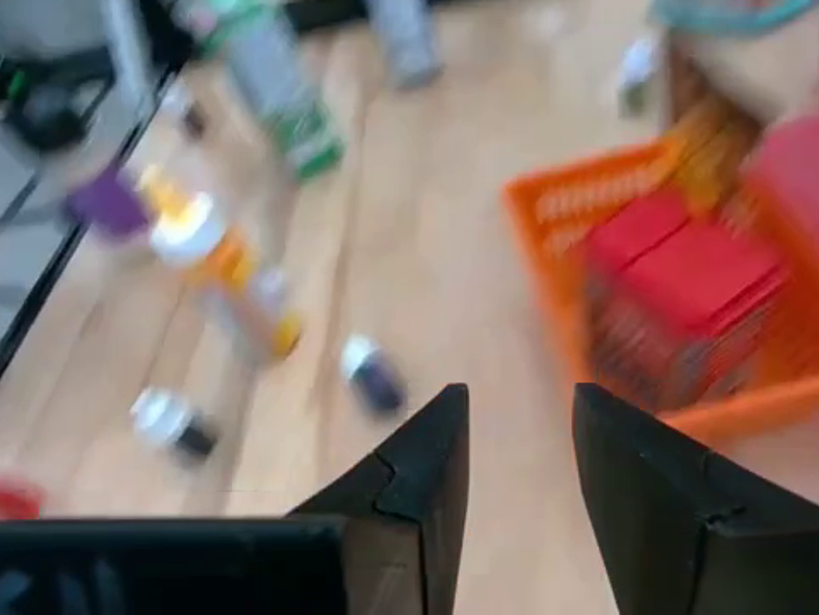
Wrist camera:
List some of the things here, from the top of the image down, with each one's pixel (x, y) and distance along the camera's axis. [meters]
small white bottle: [638, 65]; 0.370 m
small dark bottle: [178, 101]; 0.482 m
purple object: [106, 202]; 0.366 m
orange and white bottle: [191, 234]; 0.250 m
red plastic object: [703, 281]; 0.190 m
red box: [678, 311]; 0.187 m
small dark bottle: [364, 366]; 0.279 m
small dark bottle: [168, 421]; 0.263 m

